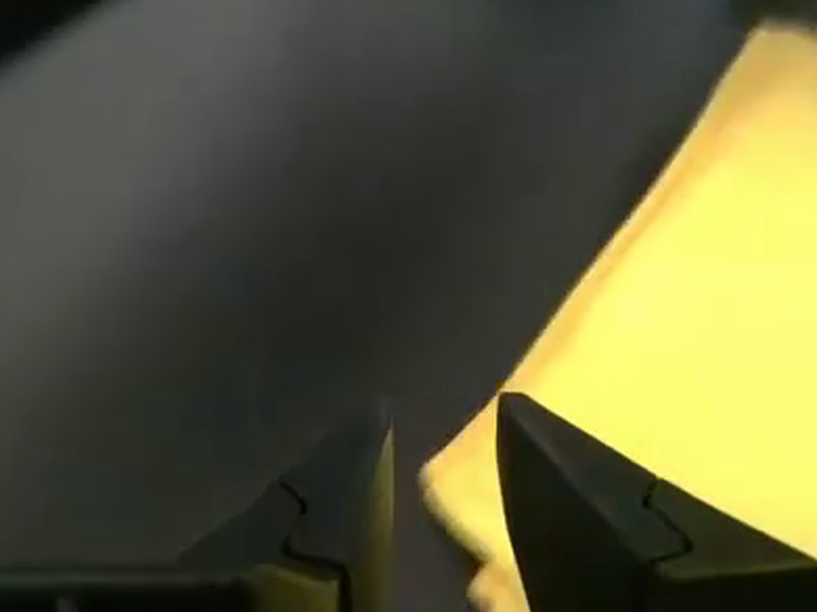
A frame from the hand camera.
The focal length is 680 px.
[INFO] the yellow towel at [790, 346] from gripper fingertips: 122 mm.
